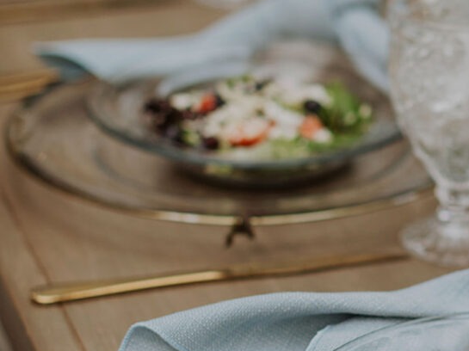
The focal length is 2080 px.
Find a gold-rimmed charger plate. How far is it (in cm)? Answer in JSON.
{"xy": [173, 189], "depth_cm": 142.0}
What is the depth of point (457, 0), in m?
1.401
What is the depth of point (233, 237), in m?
1.359
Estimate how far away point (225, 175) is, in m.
1.420
